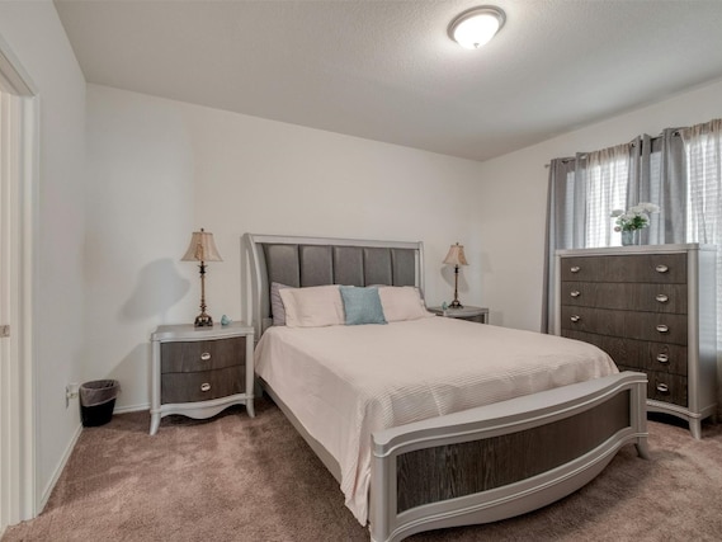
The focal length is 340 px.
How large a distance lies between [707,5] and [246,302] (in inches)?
142

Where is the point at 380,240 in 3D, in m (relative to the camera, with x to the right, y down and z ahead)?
(0.20, -0.34, 3.88)

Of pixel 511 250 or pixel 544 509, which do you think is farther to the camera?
pixel 511 250

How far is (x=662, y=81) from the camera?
9.00ft

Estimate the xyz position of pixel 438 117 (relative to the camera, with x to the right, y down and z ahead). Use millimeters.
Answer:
(731, -1467, 3336)

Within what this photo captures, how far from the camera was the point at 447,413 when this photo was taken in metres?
1.47

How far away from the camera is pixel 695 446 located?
7.73ft

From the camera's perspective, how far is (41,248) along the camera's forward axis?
1.61 meters

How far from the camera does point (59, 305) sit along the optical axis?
74.5 inches

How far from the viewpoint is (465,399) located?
1542 millimetres

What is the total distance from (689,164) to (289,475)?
147 inches

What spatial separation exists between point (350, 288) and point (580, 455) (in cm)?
192

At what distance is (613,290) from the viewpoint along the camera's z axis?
291 cm

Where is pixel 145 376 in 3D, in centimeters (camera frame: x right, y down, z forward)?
(-179, 87, 277)

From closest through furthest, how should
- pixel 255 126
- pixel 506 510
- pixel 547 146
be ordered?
pixel 506 510 → pixel 255 126 → pixel 547 146

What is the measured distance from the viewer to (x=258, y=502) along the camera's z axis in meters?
1.67

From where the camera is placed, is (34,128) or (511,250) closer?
(34,128)

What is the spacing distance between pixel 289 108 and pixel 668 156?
3.20m

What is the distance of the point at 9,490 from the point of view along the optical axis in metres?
1.46

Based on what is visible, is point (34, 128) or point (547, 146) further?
point (547, 146)

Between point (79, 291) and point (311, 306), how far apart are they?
5.56ft

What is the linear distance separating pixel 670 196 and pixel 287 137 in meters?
3.37

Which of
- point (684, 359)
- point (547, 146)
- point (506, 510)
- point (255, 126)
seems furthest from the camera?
point (547, 146)
